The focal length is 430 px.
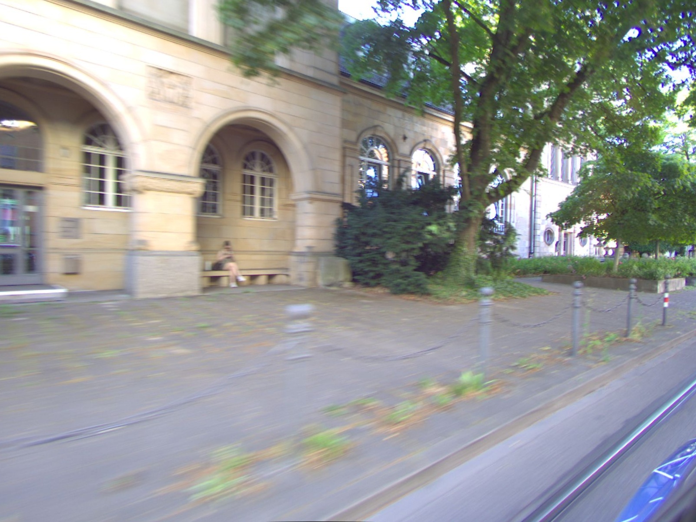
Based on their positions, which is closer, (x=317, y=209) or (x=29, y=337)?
(x=29, y=337)

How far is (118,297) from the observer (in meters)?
9.19

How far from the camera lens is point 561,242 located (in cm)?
2881

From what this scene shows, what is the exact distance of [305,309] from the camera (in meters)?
8.75

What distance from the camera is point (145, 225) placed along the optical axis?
9611mm

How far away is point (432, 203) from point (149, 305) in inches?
342

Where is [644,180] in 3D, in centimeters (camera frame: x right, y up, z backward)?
(1060, 279, -1617)

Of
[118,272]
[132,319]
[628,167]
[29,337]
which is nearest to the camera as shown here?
[29,337]

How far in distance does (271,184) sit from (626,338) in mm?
11667

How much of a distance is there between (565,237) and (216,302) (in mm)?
30109

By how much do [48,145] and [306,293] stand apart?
7.15 meters

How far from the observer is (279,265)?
48.0ft

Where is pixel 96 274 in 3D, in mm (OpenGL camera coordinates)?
(-6478, -335, -10744)

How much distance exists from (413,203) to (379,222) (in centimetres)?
254

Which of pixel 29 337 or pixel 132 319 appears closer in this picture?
pixel 29 337

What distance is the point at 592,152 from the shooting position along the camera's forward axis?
17083 millimetres

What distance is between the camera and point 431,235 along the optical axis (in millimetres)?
11341

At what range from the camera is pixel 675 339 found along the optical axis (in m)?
7.81

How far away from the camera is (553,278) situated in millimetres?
20139

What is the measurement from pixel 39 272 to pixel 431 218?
9.85 metres

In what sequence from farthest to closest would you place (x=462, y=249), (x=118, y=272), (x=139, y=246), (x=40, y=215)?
1. (x=462, y=249)
2. (x=118, y=272)
3. (x=40, y=215)
4. (x=139, y=246)

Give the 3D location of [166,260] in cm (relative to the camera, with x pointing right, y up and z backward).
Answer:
(-426, 1, -987)

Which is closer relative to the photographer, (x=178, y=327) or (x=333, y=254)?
(x=178, y=327)
